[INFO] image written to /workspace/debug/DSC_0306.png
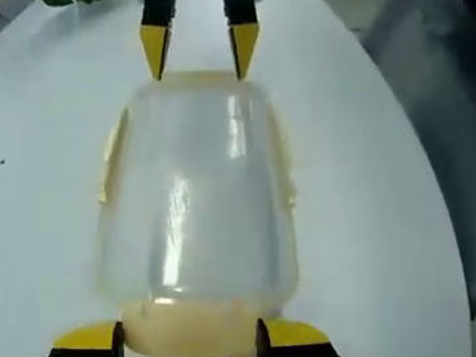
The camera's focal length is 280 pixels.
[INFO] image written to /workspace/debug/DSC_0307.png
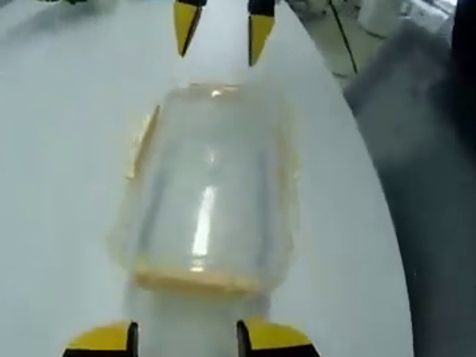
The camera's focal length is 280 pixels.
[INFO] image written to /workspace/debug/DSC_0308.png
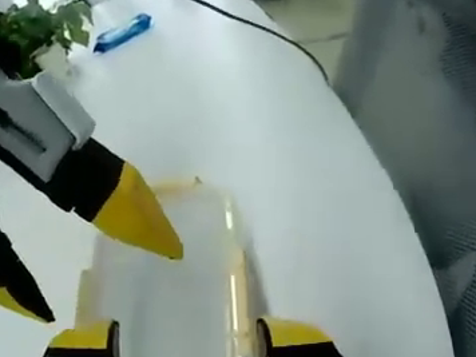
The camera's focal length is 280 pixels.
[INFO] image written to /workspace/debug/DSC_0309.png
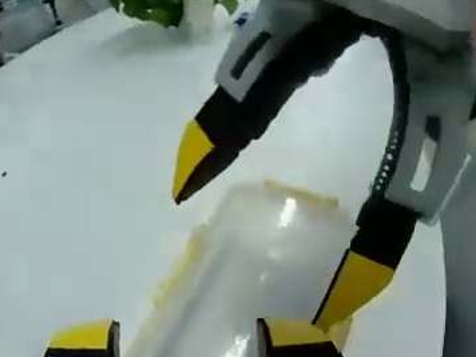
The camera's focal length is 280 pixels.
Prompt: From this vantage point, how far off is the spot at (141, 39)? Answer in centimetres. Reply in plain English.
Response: Roughly 67.8 centimeters from the viewpoint.

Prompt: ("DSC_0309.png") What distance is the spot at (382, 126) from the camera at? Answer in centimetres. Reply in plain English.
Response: Somewhere near 41.9 centimeters.

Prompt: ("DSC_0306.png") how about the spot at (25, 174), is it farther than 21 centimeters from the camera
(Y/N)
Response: Y

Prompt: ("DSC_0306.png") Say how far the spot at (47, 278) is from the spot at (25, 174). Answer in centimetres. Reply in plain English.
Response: Close to 16.6 centimeters.

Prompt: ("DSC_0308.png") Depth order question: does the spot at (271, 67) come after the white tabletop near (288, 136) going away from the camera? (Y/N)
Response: Y

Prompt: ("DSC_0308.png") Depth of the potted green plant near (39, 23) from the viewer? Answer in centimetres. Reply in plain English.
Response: The potted green plant near (39, 23) sits about 47.3 centimeters away.

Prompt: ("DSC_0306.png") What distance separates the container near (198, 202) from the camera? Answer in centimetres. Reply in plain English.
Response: Approximately 21.3 centimeters.

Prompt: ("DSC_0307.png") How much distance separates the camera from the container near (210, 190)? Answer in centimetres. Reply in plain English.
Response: Estimated at 27.0 centimeters.

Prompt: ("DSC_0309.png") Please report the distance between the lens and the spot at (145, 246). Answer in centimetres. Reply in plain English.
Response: The camera is 25.8 centimeters from the spot at (145, 246).

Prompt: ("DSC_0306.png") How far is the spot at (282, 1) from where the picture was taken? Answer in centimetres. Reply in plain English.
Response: Roughly 53.3 centimeters.

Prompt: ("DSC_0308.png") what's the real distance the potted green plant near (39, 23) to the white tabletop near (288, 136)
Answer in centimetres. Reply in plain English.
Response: Roughly 62.7 centimeters.

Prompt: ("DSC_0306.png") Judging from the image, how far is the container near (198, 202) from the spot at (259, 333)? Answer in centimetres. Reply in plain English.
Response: Looks like 12.9 centimeters.

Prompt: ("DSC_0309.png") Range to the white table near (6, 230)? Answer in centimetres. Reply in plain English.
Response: Close to 25.2 centimeters.

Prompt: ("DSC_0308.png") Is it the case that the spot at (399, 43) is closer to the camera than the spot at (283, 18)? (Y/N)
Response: Y

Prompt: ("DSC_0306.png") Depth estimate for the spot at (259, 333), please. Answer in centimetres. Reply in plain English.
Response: Close to 9.8 centimeters.

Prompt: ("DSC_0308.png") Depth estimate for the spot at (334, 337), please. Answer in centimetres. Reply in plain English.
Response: Around 17.8 centimeters.

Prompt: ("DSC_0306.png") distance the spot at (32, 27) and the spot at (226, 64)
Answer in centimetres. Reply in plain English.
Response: Looks like 79.9 centimeters.

